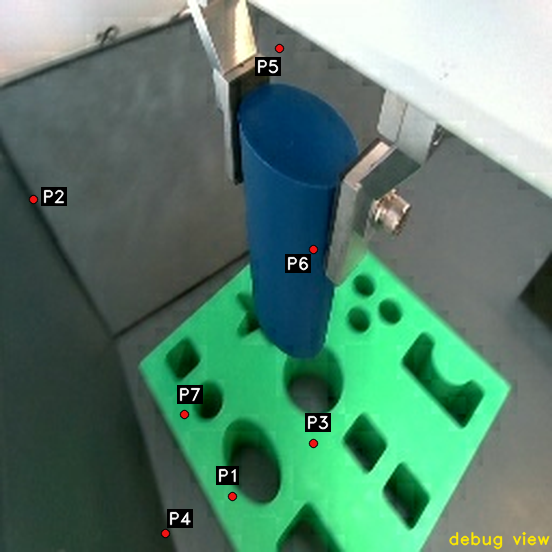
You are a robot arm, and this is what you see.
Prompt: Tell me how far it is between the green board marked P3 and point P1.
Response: 7.0 centimeters

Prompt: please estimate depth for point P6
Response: 13.6 centimeters

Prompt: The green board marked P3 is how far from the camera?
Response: 26.8 centimeters

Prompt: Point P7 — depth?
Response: 28.1 centimeters

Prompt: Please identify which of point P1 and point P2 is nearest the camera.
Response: point P1

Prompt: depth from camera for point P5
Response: 41.3 centimeters

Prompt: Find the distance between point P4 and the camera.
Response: 27.6 centimeters

